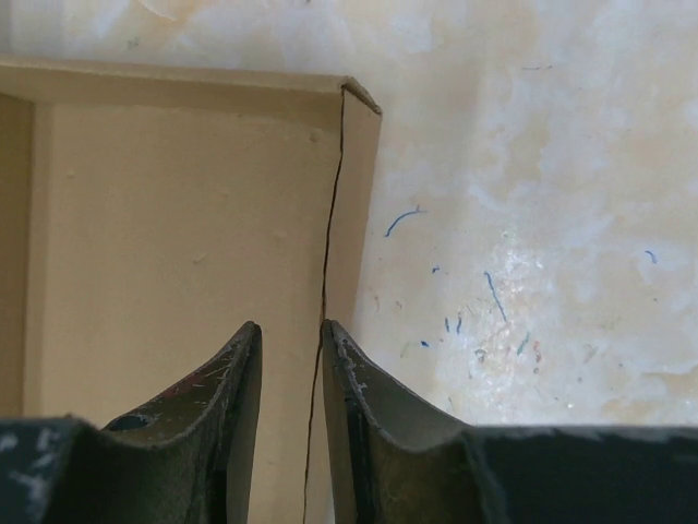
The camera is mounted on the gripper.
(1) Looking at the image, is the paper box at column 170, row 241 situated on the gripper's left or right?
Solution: left
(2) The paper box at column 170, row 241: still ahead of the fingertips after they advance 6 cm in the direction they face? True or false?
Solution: true
